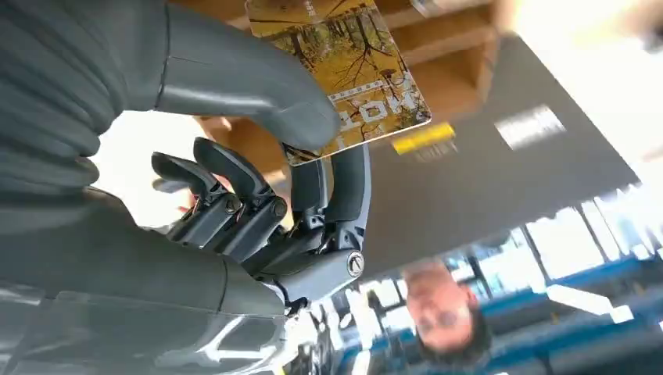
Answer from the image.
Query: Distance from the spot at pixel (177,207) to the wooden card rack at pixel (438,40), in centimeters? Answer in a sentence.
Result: The distance separating the wooden card rack at pixel (438,40) and the spot at pixel (177,207) is roughly 59.7 centimeters.
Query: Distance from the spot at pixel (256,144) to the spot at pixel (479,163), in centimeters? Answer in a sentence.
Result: The distance separating the spot at pixel (479,163) and the spot at pixel (256,144) is roughly 25.6 centimeters.
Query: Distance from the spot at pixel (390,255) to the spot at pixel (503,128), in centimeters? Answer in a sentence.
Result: The distance separating the spot at pixel (503,128) and the spot at pixel (390,255) is roughly 20.4 centimeters.
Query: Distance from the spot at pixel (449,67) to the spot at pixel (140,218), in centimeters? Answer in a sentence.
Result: The distance separating the spot at pixel (140,218) and the spot at pixel (449,67) is roughly 62.3 centimeters.
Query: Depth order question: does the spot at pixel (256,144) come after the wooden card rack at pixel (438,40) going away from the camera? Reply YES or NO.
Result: YES
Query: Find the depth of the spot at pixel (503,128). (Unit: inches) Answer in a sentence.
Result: The camera is separated from the spot at pixel (503,128) by 15.7 inches.
